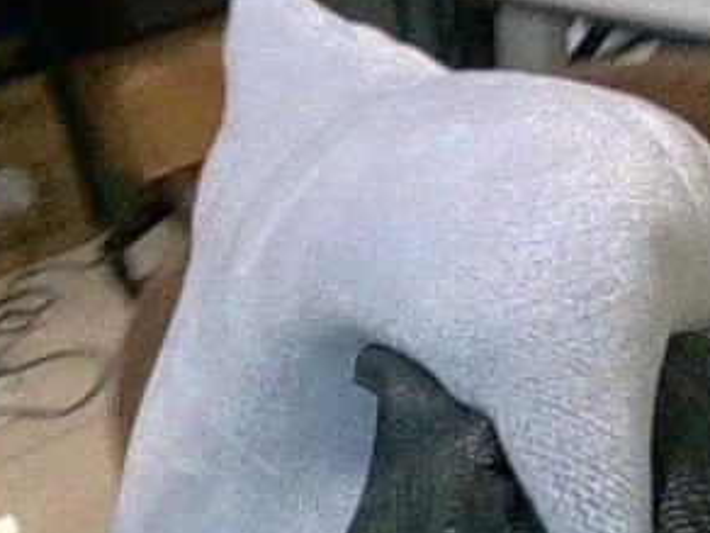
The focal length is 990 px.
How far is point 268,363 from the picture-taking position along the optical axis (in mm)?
108

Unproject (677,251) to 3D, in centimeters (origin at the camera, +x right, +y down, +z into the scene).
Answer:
(2.6, -0.1, 7.9)

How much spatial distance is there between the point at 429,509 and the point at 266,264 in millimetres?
48

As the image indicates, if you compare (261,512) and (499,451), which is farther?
(261,512)

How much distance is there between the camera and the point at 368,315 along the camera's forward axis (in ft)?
0.287

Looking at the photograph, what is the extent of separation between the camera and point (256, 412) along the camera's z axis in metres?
0.112

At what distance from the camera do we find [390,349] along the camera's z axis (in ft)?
0.284

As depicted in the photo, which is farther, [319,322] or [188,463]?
[188,463]

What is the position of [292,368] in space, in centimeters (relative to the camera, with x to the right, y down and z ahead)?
(-0.6, 1.1, 10.4)

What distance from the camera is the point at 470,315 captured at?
74mm

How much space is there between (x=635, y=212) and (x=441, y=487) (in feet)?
0.087

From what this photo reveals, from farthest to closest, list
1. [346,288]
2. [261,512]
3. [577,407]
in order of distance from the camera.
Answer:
[261,512], [346,288], [577,407]

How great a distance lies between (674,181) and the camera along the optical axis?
0.083 metres

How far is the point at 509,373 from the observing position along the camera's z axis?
69mm

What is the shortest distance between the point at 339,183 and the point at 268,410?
2.8 cm

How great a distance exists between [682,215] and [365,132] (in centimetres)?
3.5

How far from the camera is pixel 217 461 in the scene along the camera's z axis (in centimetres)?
12.1

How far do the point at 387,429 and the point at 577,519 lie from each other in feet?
0.062

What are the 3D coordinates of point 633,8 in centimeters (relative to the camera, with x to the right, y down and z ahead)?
(24.5, -22.7, 85.1)

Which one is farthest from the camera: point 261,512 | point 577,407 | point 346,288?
point 261,512

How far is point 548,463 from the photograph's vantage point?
0.213 ft
